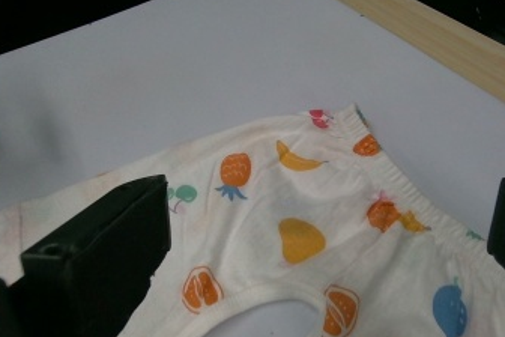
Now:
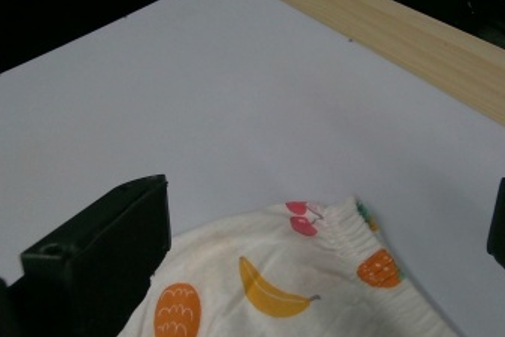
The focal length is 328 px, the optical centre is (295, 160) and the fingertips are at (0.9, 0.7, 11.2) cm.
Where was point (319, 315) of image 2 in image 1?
[327, 170]
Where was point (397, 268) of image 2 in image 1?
[378, 146]
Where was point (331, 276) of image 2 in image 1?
[336, 152]
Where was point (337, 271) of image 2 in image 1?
[340, 149]
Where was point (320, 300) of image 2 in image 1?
[328, 163]
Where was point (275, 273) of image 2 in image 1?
[300, 149]
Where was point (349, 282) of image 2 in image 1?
[347, 155]
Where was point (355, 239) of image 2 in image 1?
[353, 129]
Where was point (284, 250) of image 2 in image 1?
[307, 137]
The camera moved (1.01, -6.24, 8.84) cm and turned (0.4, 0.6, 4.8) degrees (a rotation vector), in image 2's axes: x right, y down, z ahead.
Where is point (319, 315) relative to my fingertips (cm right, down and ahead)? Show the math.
In image 1: (327, 170)
Lens distortion: small
With the camera's turn undone = (327, 170) rotated by (-0.4, -0.6, -4.8) degrees = (324, 170)
Disparity in y = 170 − 315 = -145 px
Pixels from centre = 170 − 160 = 10 px
Depth = (focal length × move down − pixels from centre × move ahead) ÷ disparity = (328 × (-6.24) − 10 × 8.84) ÷ (-145) = (-2046.72 − 88.4) ÷ (-145) = -2135.12 ÷ (-145) = 14.7 cm
Right of the camera = (x − centre x) × depth ÷ focal length = (319 − 295) × 14.7 ÷ 328 = 1.1 cm
Down from the camera = (y − centre y) × depth ÷ focal length = (315 − 160) × 14.7 ÷ 328 = 6.9 cm
Offset = (right, down, depth) − fingertips = (1.1, 6.9, 14.7) − (0.9, 0.7, 11.2) = (0.2, 6.2, 3.5) cm
Is that point where the fingertips would close? no
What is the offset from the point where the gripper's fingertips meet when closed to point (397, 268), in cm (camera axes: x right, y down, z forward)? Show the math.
In image 1: (378, 146)
Lens distortion: small
With the camera's turn undone = (378, 146) rotated by (-0.4, -0.6, -4.8) degrees = (373, 142)
Disparity in y = 142 − 268 = -126 px
Pixels from centre = 142 − 160 = -18 px
Depth = (focal length × move down − pixels from centre × move ahead) ÷ disparity = (328 × (-6.24) − (-18) × 8.84) ÷ (-126) = (-2046.72 − (-159.12)) ÷ (-126) = -1887.6 ÷ (-126) = 15.0 cm
Right of the camera = (x − centre x) × depth ÷ focal length = (397 − 295) × 15.0 ÷ 328 = 4.7 cm
Down from the camera = (y − centre y) × depth ÷ focal length = (268 − 160) × 15.0 ÷ 328 = 4.9 cm
Offset = (right, down, depth) − fingertips = (4.7, 4.9, 15.0) − (0.9, 0.7, 11.2) = (3.8, 4.2, 3.8) cm
Is that point where the fingertips would close? no
